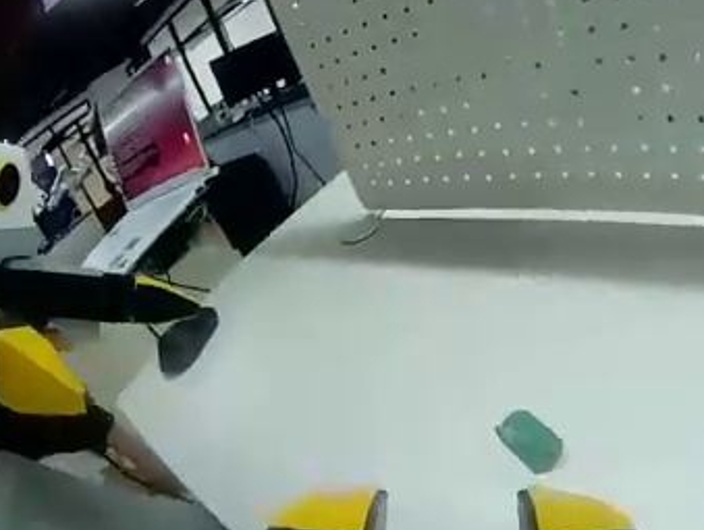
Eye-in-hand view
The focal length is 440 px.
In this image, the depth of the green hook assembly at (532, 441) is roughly 8.6 in.
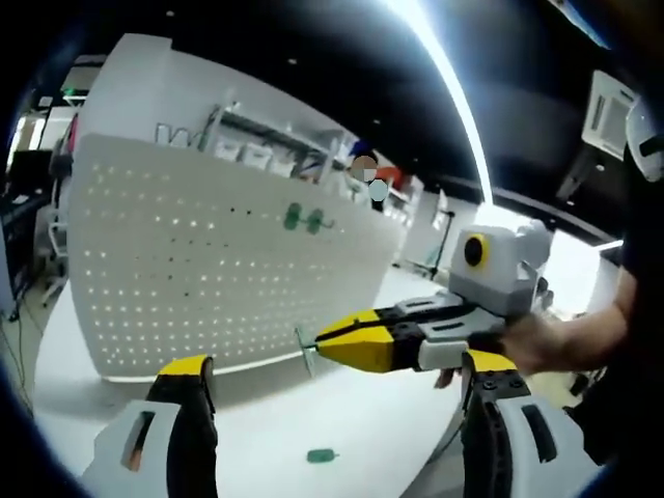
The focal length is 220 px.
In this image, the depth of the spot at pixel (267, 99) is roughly 91.7 in.
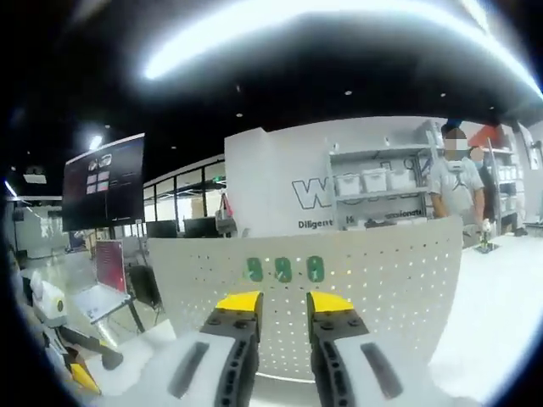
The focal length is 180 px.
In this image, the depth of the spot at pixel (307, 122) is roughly 112.9 in.
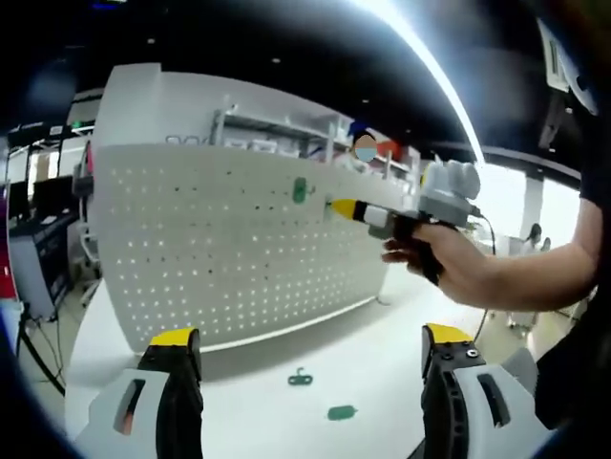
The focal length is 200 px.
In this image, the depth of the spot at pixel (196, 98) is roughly 76.9 in.
